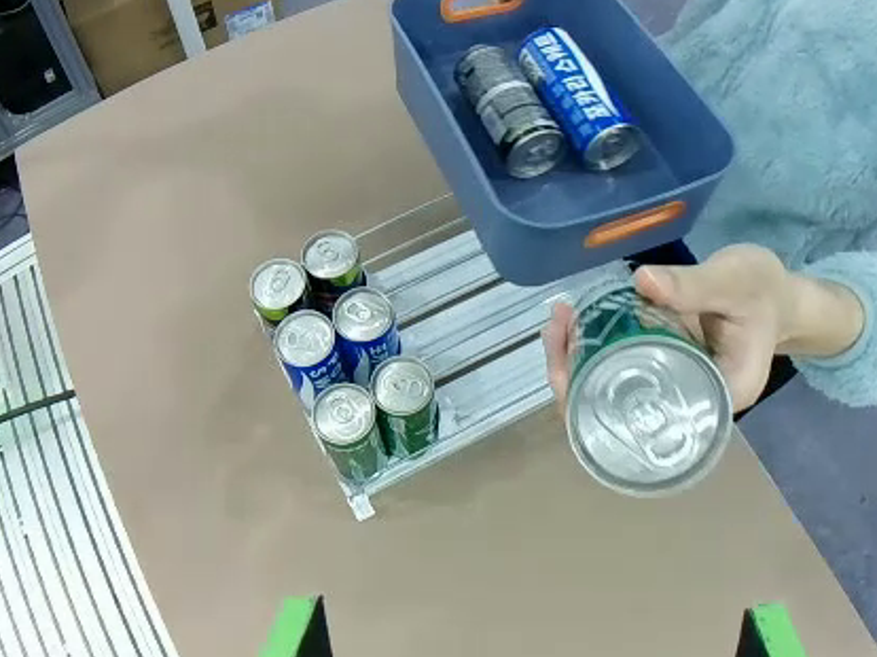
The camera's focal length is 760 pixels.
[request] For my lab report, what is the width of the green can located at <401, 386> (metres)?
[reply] 0.046m
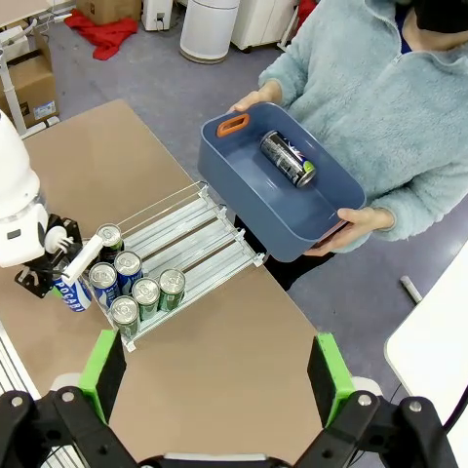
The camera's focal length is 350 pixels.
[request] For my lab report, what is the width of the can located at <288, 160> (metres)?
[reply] 0.052m
